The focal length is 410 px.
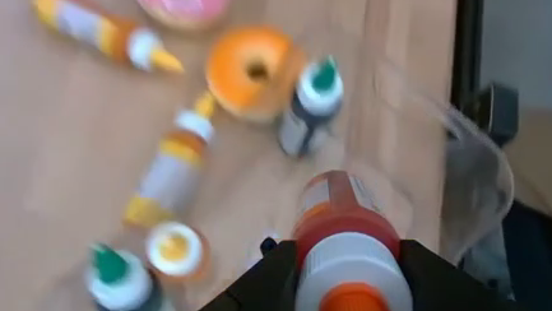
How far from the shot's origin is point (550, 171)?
62.9cm

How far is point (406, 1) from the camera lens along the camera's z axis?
427 mm

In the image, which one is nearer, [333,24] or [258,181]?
[258,181]

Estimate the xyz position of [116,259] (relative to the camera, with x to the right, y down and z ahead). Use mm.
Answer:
(-82, 54, 216)

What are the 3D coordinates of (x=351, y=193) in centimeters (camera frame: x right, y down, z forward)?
(2.4, 1.2, 13.0)

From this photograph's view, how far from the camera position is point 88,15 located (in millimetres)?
339

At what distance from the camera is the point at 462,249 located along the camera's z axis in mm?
340

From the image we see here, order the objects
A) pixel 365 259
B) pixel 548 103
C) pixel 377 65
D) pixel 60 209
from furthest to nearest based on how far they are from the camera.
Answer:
pixel 548 103
pixel 377 65
pixel 60 209
pixel 365 259

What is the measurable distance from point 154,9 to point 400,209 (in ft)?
0.879

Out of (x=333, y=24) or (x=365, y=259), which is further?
(x=333, y=24)

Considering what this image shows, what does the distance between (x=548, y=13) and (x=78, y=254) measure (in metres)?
1.874

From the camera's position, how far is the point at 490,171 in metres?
0.330

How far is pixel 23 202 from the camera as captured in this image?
1.042 feet

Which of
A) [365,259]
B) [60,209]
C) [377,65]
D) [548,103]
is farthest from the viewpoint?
[548,103]

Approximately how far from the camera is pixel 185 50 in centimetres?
37.6

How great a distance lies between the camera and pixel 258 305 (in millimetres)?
68

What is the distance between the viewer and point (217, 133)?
13.92 inches

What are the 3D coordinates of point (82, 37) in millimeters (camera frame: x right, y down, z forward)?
(-153, -93, 346)

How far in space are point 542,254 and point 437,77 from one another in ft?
1.567

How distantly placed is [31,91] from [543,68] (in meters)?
1.676

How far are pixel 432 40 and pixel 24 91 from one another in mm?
371

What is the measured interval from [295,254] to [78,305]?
10.43 inches

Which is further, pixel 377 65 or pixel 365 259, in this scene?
pixel 377 65
